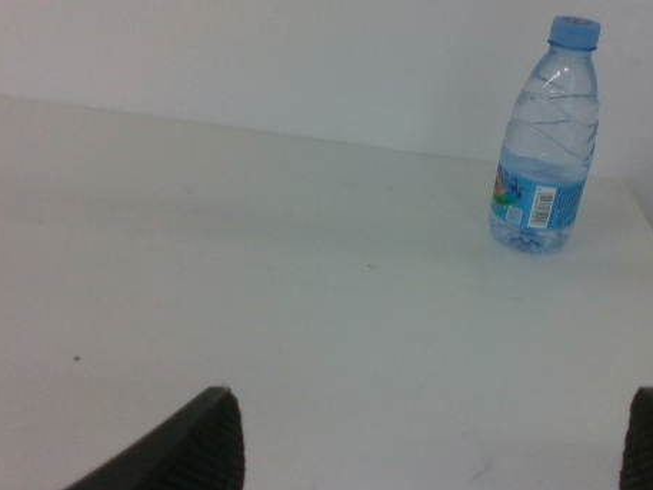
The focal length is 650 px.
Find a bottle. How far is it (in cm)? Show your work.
Pixel: (547, 143)
Edges: (508, 123), (595, 145)
Apparent size = √((595 - 508)² + (145 - 123)²) = 90 px
Physical size ≈ 6.3 cm
Distance from the camera = focal length · physical size / apparent size = 650 · 6.3 / 90 = 45.5 cm
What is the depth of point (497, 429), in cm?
33.2
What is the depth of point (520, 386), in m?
0.362
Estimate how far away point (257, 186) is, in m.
0.530
